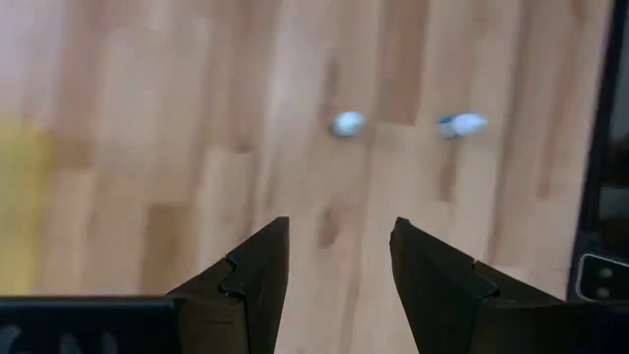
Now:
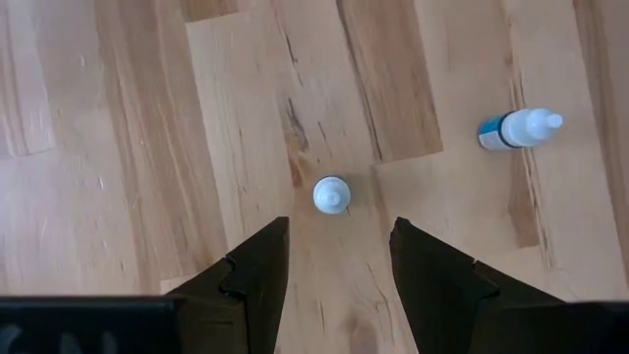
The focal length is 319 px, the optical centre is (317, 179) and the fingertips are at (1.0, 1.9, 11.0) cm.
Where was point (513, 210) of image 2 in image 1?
[442, 177]
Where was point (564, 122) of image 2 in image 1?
[488, 123]
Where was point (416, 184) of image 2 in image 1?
[393, 142]
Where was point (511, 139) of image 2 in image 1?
[455, 128]
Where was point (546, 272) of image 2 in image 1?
[451, 222]
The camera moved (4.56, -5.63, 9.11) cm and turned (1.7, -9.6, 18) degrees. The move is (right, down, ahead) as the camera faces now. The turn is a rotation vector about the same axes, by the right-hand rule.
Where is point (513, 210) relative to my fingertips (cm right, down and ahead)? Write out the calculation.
Same point in image 1: (442, 177)
Lens distortion: small
Without the rotation = (442, 177) rotated by (-1.7, 9.6, -18) degrees = (501, 136)
Disparity in y = 136 - 210 = -74 px
Pixels from centre = 136 - 179 = -43 px
Depth = (focal length * move down - pixels from centre * move ahead) / disparity = (319 * (-5.63) - (-43) * 9.11) / (-74) = (-1795.97 - (-391.73)) / (-74) = -1404.24 / (-74) = 19.0 cm
Right of the camera ~ 11.8 cm
Down from the camera ~ 1.9 cm
From the fingertips = (right, down, depth) - fingertips = (11.8, 1.9, 19.0) - (1.0, 1.9, 11.0) = (10.8, 0.0, 8.0) cm
Between the fingers? no
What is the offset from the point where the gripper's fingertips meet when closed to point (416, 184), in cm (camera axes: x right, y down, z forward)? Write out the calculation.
Same point in image 1: (393, 142)
Lens distortion: small
Without the rotation = (393, 142) rotated by (-1.7, 9.6, -18) degrees = (436, 118)
Disparity in y = 118 - 184 = -66 px
Pixels from centre = 118 - 179 = -61 px
Depth = (focal length * move down - pixels from centre * move ahead) / disparity = (319 * (-5.63) - (-61) * 9.11) / (-66) = (-1795.97 - (-555.71)) / (-66) = -1240.26 / (-66) = 18.8 cm
Right of the camera = (x - centre x) * depth / focal length = (416 - 317) * 18.8 / 319 = 5.8 cm
Down from the camera = (y - centre y) * depth / focal length = (184 - 179) * 18.8 / 319 = 0.3 cm
From the fingertips = (right, down, depth) - fingertips = (5.8, 0.3, 18.8) - (1.0, 1.9, 11.0) = (4.8, -1.6, 7.8) cm
Between the fingers? no
